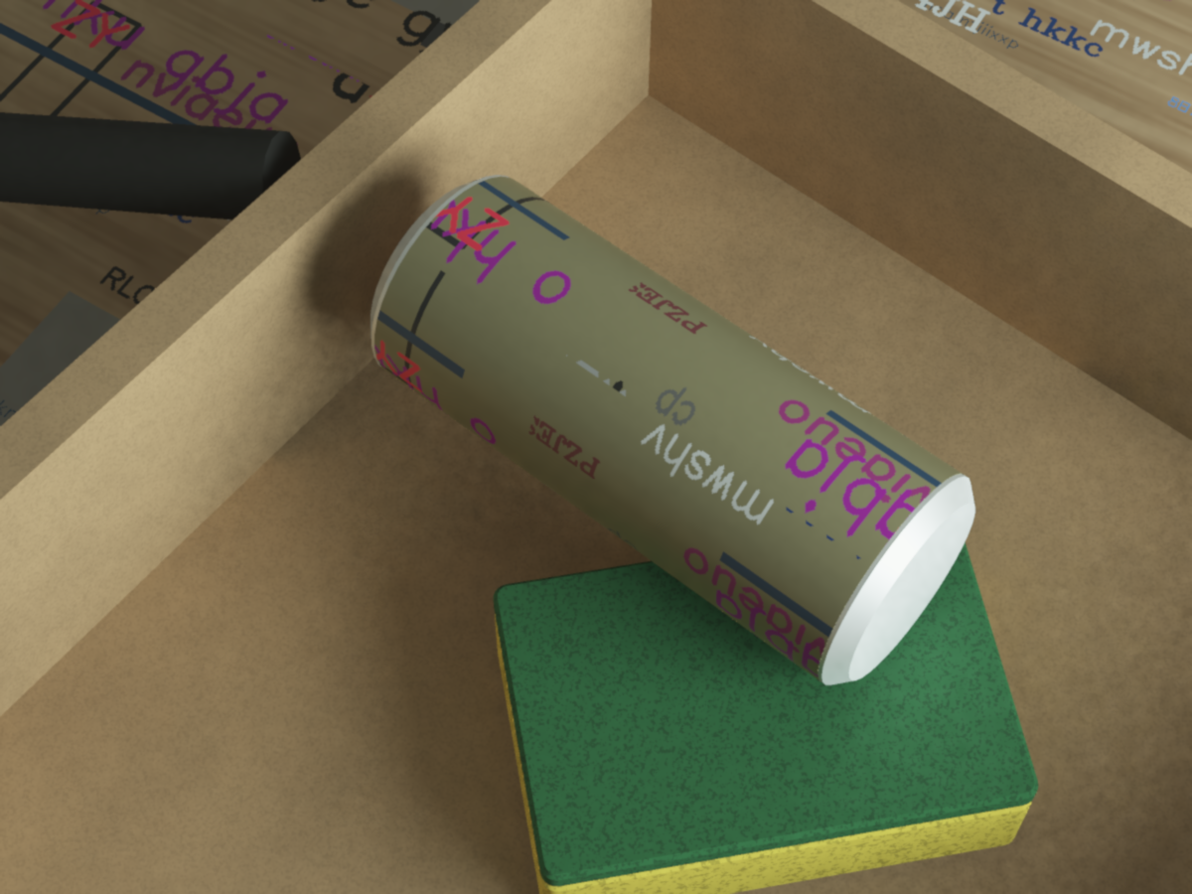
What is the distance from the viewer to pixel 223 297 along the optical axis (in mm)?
472

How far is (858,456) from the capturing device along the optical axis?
43.8 centimetres

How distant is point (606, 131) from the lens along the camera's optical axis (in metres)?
0.585

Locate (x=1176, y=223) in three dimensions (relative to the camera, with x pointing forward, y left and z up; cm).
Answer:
(48.5, -13.1, 5.0)

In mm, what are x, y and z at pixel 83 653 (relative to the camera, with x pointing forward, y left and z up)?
(507, 121, -49)

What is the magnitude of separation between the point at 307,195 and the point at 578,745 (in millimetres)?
138

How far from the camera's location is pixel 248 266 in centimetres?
47.6

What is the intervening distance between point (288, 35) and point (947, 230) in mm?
197

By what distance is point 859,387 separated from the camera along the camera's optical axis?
0.545 meters

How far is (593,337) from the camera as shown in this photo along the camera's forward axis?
45.4 centimetres

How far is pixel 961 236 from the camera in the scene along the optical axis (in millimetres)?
543

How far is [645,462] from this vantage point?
44.7cm

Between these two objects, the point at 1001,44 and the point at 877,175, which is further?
the point at 1001,44

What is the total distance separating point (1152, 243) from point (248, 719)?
23.7 centimetres

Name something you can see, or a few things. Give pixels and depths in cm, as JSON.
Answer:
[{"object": "sponge", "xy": [747, 740], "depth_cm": 46.3}]

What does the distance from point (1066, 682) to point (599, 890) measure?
12.5 cm

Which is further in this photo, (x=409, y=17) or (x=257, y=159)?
(x=409, y=17)

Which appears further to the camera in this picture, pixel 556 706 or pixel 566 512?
pixel 566 512
